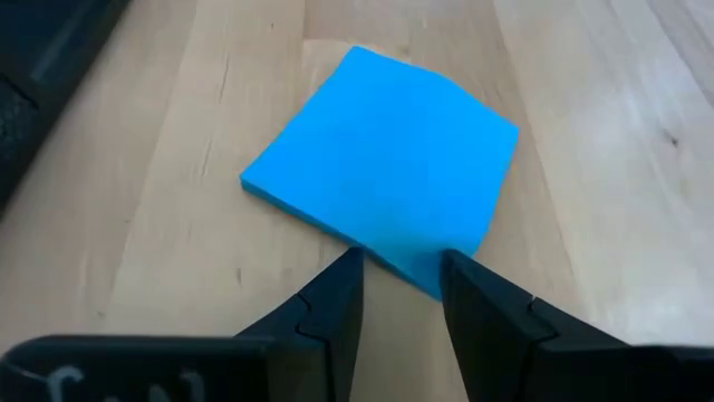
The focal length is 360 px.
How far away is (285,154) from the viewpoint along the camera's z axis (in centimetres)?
11.5

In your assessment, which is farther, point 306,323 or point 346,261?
point 346,261

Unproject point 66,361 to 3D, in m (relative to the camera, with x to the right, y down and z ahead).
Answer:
(-0.029, 0.015, 0.035)

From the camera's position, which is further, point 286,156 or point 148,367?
point 286,156

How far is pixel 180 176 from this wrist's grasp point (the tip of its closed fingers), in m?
0.071

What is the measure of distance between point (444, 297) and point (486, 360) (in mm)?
26

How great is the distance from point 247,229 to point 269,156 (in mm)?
24

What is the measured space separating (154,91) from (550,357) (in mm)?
135

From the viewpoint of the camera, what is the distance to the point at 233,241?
0.341 feet

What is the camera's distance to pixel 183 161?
0.370 feet

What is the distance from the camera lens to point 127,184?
0.106 meters

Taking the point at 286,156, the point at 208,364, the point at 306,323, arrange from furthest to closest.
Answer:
the point at 286,156 → the point at 306,323 → the point at 208,364

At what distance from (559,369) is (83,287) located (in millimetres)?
108

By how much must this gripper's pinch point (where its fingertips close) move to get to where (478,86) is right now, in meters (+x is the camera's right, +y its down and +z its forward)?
(0.037, -0.066, 0.034)

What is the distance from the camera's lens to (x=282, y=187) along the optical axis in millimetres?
110

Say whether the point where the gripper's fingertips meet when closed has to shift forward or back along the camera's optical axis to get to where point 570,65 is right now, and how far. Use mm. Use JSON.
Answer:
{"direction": "forward", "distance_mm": 45}

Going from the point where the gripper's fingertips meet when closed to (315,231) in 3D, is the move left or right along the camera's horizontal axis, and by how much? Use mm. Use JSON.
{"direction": "left", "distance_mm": 24}

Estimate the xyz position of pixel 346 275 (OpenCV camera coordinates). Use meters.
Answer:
(-0.003, 0.017, 0.086)

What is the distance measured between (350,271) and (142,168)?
7.3 cm

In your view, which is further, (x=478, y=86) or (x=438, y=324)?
(x=478, y=86)

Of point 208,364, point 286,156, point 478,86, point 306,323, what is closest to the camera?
point 208,364

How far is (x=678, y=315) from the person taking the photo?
0.355ft

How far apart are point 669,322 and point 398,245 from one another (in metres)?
0.084

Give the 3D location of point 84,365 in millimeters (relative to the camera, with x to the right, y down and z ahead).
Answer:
(-27, 16, 36)

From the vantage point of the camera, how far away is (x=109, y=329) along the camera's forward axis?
88mm

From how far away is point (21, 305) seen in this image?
0.088m

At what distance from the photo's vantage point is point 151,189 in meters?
0.107
